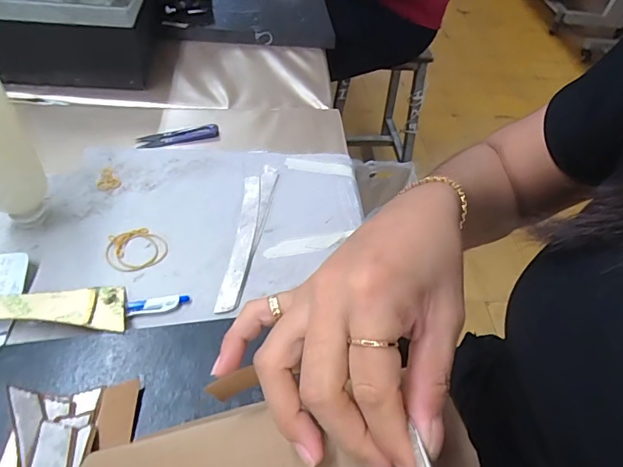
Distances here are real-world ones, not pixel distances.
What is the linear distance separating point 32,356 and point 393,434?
30.8cm

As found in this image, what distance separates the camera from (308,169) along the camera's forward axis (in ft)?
1.790

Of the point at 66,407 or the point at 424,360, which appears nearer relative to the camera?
the point at 424,360

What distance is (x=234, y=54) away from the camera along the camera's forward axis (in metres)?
0.726

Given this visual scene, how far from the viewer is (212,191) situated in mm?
509

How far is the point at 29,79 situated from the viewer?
60.1 cm

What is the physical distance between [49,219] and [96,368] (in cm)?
19.7

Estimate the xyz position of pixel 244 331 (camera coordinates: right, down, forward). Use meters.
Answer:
(-0.034, 0.049, 0.222)

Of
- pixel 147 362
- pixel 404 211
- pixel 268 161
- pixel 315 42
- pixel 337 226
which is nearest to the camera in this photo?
pixel 404 211

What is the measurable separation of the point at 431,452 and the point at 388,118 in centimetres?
159.6

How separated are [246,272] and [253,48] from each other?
46.8cm

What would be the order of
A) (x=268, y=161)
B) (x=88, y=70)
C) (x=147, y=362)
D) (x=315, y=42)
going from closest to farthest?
(x=147, y=362), (x=268, y=161), (x=88, y=70), (x=315, y=42)

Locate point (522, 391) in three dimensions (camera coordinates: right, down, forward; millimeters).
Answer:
(135, 102, 276)

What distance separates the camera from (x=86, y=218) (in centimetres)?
46.7

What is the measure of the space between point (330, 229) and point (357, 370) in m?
0.322

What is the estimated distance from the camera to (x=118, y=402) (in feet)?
1.067

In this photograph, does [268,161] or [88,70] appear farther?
[88,70]

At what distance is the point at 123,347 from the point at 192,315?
0.220 feet

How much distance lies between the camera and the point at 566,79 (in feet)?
7.270

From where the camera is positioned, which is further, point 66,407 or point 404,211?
point 66,407

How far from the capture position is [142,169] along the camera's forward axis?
0.521 meters

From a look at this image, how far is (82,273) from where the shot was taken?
1.381 ft

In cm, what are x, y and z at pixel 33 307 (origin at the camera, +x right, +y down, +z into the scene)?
(-23.8, 6.4, 38.0)
